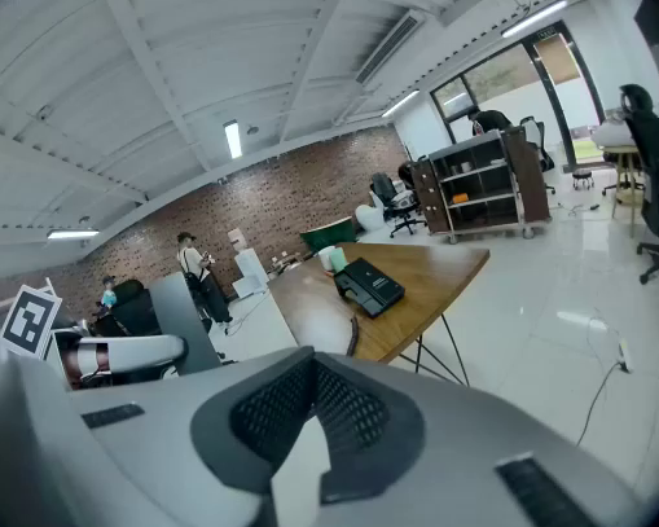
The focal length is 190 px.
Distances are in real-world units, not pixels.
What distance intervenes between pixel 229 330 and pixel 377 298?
2.509 m

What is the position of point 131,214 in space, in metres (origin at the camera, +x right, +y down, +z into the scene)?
(-3.855, -0.926, 2.668)

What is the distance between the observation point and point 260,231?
369.8 centimetres

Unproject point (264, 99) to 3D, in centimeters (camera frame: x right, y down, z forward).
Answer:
(-89.6, -237.3, 219.0)

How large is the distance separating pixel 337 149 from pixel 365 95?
1442mm

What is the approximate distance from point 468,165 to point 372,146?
3.370m

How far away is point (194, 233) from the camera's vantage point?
322.4 cm

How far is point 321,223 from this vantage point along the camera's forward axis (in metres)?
4.149

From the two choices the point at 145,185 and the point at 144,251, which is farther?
the point at 144,251

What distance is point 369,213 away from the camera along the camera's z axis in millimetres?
4029

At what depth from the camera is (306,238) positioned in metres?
3.802

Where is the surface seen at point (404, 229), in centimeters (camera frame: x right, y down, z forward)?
(130.4, -57.2, 326.7)

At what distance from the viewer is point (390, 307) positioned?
473mm

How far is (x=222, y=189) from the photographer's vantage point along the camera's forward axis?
10.882 ft

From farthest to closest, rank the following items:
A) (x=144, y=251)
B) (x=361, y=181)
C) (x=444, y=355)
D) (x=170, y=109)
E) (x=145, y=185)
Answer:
(x=361, y=181) → (x=144, y=251) → (x=145, y=185) → (x=170, y=109) → (x=444, y=355)

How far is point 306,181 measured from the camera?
391.2cm

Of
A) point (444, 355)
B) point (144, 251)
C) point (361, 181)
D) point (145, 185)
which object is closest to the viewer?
point (444, 355)

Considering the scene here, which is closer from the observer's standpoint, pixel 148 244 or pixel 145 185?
pixel 145 185

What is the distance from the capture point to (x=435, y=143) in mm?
3641

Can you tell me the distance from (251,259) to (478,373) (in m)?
3.277

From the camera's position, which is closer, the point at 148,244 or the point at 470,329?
the point at 470,329

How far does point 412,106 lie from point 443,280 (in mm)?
4977

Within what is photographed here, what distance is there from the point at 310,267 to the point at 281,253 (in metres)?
2.968
